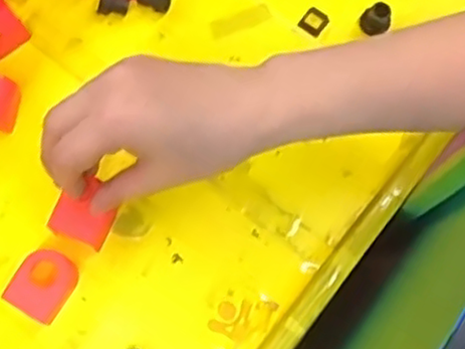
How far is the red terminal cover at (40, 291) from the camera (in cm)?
44.8
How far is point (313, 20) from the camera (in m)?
0.493
